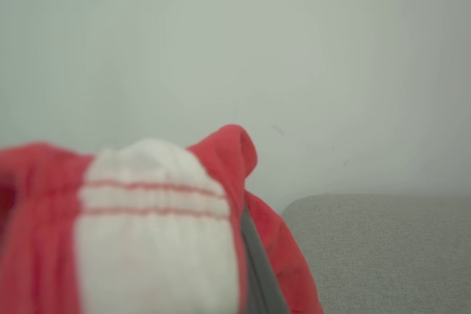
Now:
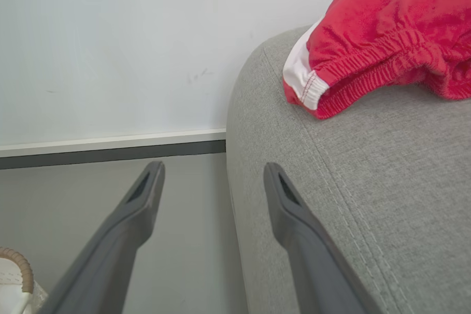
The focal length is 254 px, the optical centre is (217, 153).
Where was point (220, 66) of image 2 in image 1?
[273, 202]
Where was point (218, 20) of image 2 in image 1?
[272, 177]
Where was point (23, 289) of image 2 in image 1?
out of view
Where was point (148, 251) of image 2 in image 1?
out of view
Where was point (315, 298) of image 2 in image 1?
on the gripper
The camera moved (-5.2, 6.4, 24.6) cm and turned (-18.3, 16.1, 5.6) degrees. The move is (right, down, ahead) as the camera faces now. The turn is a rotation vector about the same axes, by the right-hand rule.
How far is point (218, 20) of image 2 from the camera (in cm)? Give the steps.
In image 1: (272, 177)
Lens distortion: small
Corrected for the turn = (272, 177) rotated by (18.3, -16.1, -5.6) degrees = (198, 93)
Disparity in y = 93 - 20 = 73 px
Pixels from centre = 93 - 153 = -60 px
Depth = (focal length * move down - pixels from centre * move ahead) / disparity = (254 * 6.4 - (-60) * 24.6) / 73 = (1625.6 - (-1476)) / 73 = 3101.6 / 73 = 42.5 cm
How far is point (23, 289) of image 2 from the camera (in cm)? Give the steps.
In image 1: out of view, so can't triangulate
Depth by eye: about 27.4 cm
